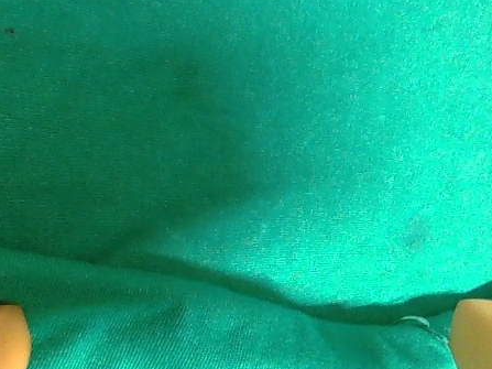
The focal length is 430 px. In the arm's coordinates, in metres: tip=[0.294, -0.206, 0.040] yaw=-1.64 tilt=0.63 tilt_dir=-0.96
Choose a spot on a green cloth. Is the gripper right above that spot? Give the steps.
Green cloth: at (240, 137)
Going straight down, the gripper lands at: (198, 292)
Gap right in the picture: about 0.013 m
Gap up in the picture: about 0.040 m
Picture right, in the arm's axes = (cos(yaw), sin(yaw)) = (cos(-1.64), sin(-1.64)) = (-0.069, -0.998)
Picture up, in the arm's axes = (-sin(yaw), cos(yaw)) = (0.998, -0.069)
Move = gap right * picture right + gap up * picture up = 0.013 * (-0.069, -0.998) + 0.040 * (0.998, -0.069) = (0.039, -0.016) m
Goal = tip + move = (0.294, -0.206) + (0.039, -0.016) = (0.333, -0.222) m
Distance to move = sqrt(0.039^2 + (-0.016)^2) = 0.042 m
Lined up (within 0.02 m)? 0.042 >= 0.02, so no
